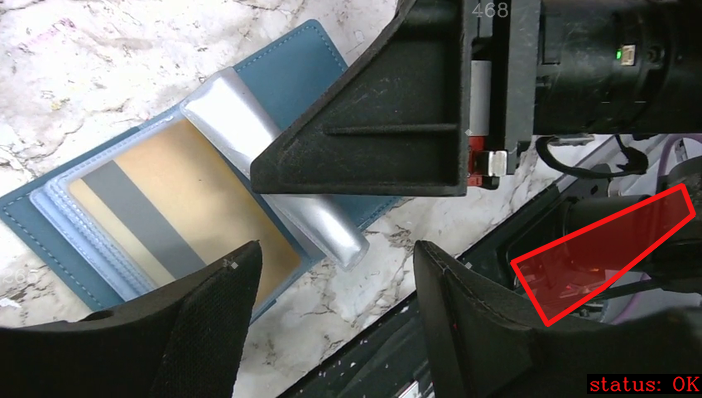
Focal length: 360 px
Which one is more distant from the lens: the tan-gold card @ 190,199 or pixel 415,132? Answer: the tan-gold card @ 190,199
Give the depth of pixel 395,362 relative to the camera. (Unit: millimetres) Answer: 225 millimetres
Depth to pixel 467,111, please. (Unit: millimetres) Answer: 121 millimetres
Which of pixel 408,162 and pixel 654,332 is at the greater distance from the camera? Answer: pixel 408,162
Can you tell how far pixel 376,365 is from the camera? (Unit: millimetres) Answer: 218 millimetres
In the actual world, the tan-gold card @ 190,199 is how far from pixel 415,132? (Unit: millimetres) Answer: 109 millimetres
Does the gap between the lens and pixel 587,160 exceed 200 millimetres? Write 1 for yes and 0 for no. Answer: 1
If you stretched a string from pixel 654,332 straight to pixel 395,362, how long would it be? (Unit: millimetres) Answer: 208 millimetres
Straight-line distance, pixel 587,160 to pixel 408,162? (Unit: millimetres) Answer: 325 millimetres
